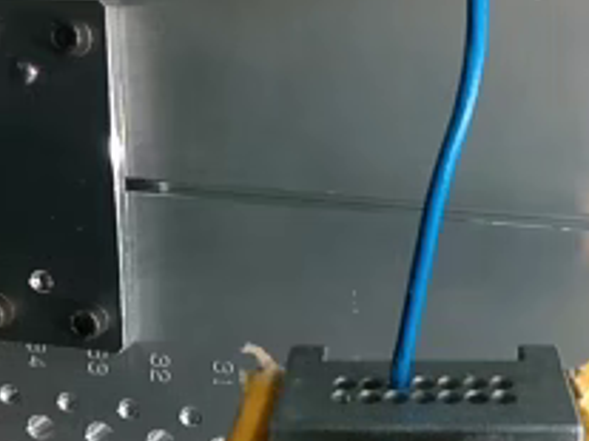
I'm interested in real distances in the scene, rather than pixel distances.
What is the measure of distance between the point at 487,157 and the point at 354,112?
0.123 ft

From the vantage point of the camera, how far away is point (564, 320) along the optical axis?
224 mm

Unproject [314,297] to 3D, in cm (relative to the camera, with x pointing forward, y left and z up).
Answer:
(24.5, -0.6, -2.2)

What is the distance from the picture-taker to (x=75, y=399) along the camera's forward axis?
276mm

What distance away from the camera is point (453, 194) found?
227mm

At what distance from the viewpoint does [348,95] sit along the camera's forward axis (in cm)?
23.0

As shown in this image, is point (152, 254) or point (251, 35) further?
point (152, 254)

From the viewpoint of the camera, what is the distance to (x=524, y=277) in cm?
22.5

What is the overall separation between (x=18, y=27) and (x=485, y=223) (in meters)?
0.14

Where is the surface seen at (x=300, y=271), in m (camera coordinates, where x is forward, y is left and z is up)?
(0.244, -0.002, -0.015)

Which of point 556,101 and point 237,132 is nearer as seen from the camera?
point 556,101

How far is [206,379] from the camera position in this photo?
260mm

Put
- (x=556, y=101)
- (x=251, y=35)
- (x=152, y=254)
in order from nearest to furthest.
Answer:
1. (x=556, y=101)
2. (x=251, y=35)
3. (x=152, y=254)

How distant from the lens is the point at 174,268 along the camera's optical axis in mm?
256

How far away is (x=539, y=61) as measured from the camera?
213 mm

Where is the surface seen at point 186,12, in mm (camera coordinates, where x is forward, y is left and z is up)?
(239, 28, 55)

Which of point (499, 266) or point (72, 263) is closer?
point (499, 266)

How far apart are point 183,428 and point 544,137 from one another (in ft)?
0.46

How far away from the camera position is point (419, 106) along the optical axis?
22.5 centimetres

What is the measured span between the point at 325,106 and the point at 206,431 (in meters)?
0.11

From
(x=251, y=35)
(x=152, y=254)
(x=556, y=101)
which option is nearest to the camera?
(x=556, y=101)

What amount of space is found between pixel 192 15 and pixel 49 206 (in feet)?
0.23

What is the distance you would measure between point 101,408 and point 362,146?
11.8cm
